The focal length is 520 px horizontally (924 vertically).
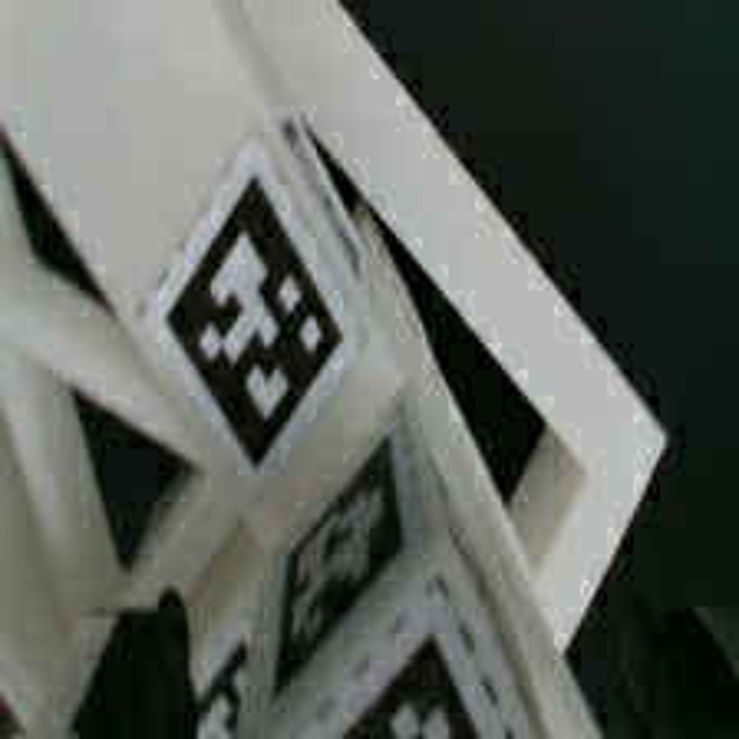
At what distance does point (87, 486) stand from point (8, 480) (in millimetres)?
14

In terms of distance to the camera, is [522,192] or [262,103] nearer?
[262,103]

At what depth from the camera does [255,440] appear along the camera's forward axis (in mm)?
87

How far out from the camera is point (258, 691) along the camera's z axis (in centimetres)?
6.8

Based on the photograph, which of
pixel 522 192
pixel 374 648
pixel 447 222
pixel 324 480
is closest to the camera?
pixel 374 648

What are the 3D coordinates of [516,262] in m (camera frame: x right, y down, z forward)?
(0.043, -0.017, 0.159)

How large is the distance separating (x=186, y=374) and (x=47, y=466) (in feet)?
0.105

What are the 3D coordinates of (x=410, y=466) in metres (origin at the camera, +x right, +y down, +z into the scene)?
(0.005, 0.008, 0.072)

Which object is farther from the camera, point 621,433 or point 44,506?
point 621,433

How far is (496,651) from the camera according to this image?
0.061 meters

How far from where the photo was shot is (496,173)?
18.1 cm

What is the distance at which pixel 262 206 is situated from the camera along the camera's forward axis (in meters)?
0.080

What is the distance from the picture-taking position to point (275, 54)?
14.1 cm

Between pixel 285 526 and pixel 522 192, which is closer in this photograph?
pixel 285 526

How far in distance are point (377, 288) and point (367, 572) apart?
0.047 meters

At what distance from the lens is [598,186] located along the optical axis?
0.607 ft

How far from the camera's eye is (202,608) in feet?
0.323

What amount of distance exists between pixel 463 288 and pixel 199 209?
3.76 inches

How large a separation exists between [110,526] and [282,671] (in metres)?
0.157

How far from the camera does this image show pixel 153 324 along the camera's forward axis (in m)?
0.082

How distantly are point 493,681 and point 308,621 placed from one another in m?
0.024

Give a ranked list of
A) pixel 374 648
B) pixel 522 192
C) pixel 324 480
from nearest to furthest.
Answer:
pixel 374 648 → pixel 324 480 → pixel 522 192

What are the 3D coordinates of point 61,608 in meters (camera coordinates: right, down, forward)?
(-0.060, 0.026, 0.100)
